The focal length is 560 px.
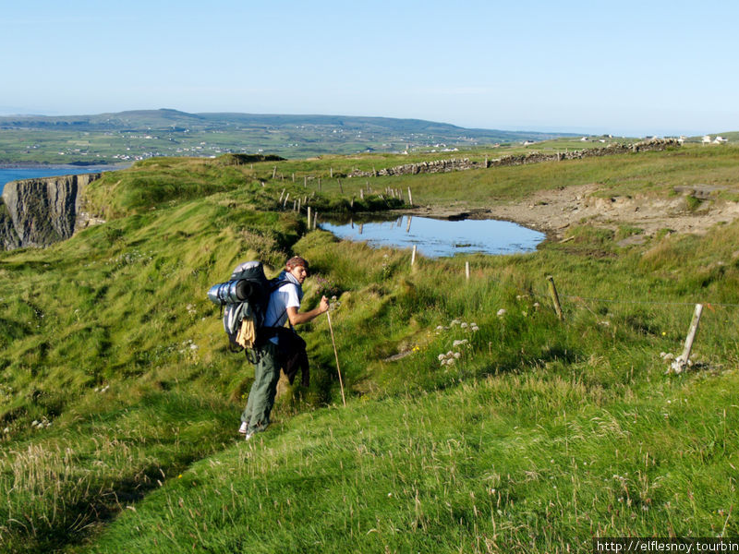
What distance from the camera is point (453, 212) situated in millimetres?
47137

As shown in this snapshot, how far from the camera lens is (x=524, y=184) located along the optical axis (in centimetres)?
5655

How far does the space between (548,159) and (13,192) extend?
67.1 meters

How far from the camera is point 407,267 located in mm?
18821

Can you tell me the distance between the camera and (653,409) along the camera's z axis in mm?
6232

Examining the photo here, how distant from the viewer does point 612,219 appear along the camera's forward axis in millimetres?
35347

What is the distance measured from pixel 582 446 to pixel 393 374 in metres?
5.75

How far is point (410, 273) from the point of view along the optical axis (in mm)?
17273

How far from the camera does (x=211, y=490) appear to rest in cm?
597

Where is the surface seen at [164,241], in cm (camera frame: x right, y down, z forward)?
(-1041, -181, 2847)

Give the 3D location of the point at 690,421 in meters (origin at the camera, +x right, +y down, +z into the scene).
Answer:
(3.19, 1.44, 5.70)

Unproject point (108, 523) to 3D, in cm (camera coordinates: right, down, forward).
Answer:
(-261, 247, 559)

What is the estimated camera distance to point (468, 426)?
6.80 m

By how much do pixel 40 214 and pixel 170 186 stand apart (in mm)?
26286

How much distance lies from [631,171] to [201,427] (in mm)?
50679

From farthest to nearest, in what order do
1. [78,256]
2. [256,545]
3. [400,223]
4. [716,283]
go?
[400,223] > [78,256] > [716,283] > [256,545]

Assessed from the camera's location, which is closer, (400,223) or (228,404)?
(228,404)

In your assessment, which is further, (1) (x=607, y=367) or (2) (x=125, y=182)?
(2) (x=125, y=182)

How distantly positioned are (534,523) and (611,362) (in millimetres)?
6011

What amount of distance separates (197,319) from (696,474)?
17.1m

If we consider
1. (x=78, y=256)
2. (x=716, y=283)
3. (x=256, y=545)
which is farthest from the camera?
(x=78, y=256)

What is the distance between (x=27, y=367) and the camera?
17979 millimetres

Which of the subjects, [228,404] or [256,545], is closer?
[256,545]
